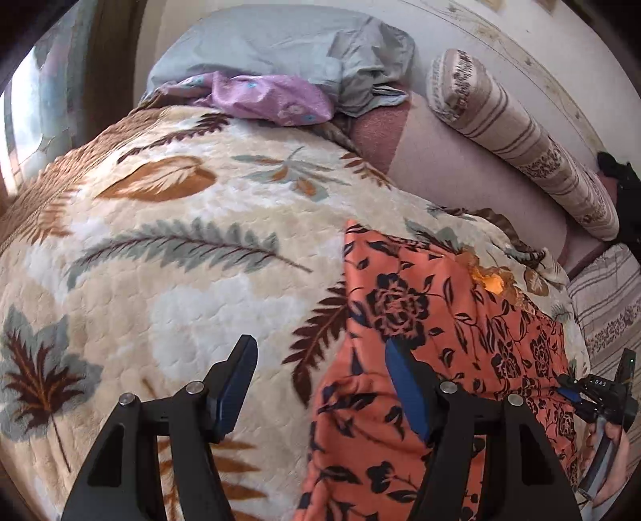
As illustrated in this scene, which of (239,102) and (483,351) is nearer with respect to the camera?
(483,351)

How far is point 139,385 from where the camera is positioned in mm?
118

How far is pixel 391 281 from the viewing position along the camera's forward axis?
0.754ft

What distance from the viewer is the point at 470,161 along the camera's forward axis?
1.365ft

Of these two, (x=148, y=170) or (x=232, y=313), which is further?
(x=148, y=170)

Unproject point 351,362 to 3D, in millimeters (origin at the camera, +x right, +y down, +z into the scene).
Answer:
(23, 64, 172)

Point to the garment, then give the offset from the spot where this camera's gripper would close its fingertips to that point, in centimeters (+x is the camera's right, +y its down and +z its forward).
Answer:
[416, 321], offset (9.0, 0.8, 8.2)

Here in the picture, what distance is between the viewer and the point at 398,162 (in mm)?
443

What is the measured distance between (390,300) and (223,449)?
181mm

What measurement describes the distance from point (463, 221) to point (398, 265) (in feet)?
1.023

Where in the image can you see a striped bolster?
[517,128]

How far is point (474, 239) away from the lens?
406 millimetres

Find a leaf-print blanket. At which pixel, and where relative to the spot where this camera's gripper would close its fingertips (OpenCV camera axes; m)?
(180, 281), offset (-0.115, -0.030, 0.050)

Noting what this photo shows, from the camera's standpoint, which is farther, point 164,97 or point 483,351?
point 164,97

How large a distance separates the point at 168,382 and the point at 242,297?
9.0 centimetres

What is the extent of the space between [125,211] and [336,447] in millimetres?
299

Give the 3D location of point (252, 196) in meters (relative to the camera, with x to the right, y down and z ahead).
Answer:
(-0.079, -0.093, 0.273)

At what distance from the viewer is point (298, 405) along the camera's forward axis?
0.153m

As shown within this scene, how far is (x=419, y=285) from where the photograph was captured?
23.6cm

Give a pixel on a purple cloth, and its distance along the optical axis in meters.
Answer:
(272, 96), 0.320 meters

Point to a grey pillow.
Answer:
(280, 44)

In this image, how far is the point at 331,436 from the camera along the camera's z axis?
5.41 inches
